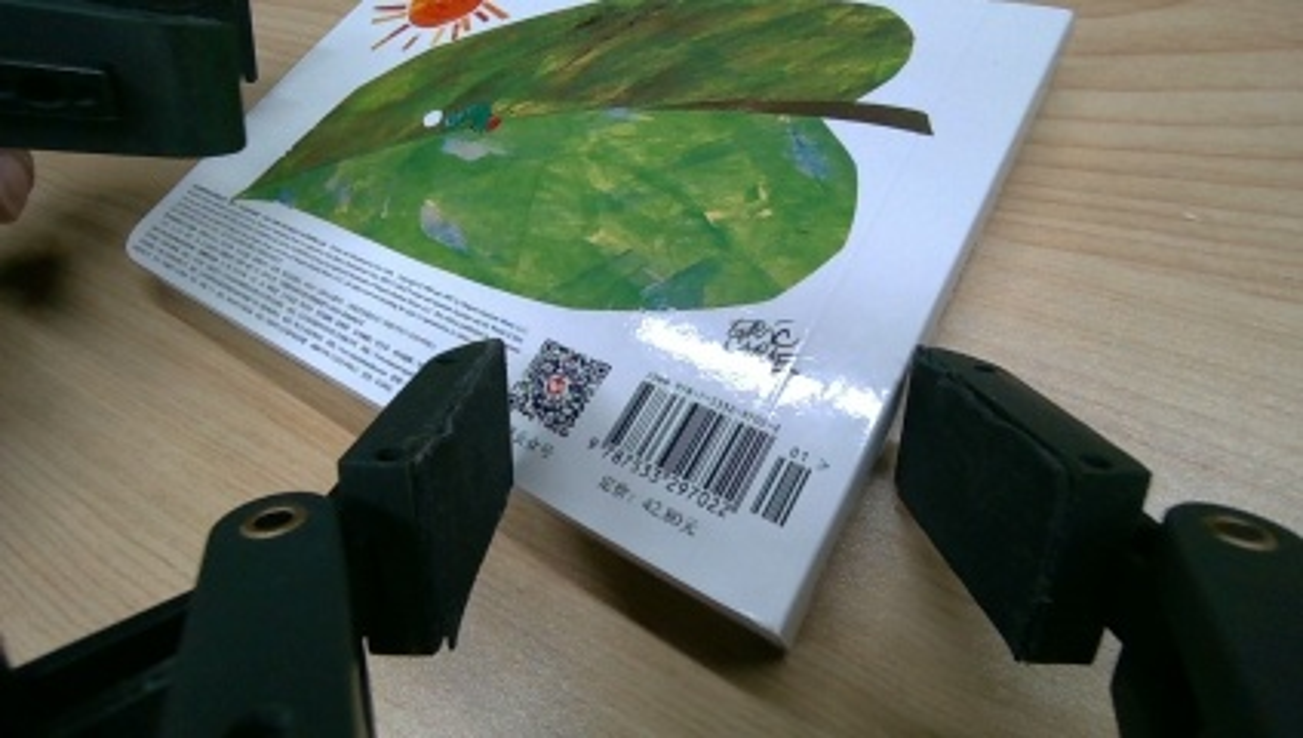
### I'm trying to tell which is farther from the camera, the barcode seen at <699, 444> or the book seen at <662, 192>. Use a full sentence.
Of the pair the barcode seen at <699, 444> and the book seen at <662, 192>, the one farther out is the book.

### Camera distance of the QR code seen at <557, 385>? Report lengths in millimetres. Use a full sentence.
The depth of the QR code seen at <557, 385> is 102 mm.

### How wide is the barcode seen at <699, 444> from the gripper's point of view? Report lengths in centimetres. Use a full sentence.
Measured across, the barcode seen at <699, 444> comes to 1.1 cm.

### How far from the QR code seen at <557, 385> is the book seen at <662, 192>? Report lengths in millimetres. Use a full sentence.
The distance of the book seen at <662, 192> from the QR code seen at <557, 385> is about 41 mm.

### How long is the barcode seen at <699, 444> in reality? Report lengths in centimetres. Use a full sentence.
At its longest, the barcode seen at <699, 444> measures roughly 2.1 cm.

